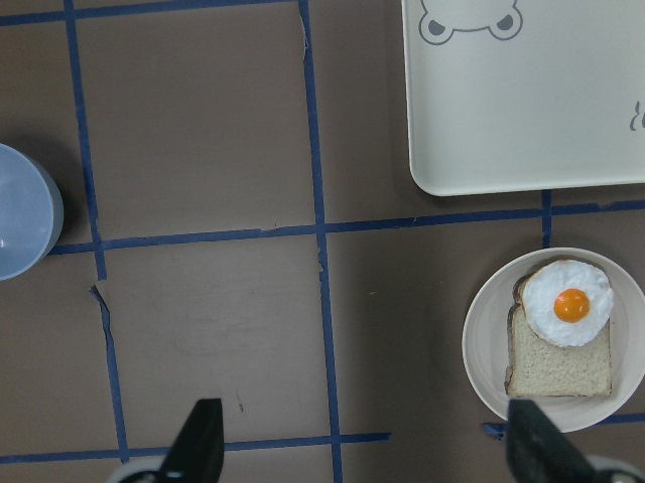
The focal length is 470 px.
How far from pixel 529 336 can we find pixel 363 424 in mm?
206

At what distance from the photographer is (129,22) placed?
483 millimetres

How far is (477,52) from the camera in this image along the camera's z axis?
48.2cm

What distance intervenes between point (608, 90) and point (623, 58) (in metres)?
0.04

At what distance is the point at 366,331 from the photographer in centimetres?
51.6

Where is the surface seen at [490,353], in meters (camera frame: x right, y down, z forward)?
(0.179, 0.124, 0.511)

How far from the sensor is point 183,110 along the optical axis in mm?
493

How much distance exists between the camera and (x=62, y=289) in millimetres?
515

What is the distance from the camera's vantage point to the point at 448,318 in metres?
0.51

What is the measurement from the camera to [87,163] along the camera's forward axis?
1.640 ft

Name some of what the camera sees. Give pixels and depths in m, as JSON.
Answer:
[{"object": "plate", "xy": [485, 352], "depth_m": 0.510}]

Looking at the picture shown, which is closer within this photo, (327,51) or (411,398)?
(327,51)

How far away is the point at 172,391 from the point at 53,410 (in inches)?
5.49

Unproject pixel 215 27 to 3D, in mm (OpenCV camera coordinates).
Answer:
(-116, -221, 483)

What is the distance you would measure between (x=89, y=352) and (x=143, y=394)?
77 millimetres

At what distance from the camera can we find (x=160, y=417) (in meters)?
0.53

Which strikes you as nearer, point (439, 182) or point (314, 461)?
point (439, 182)
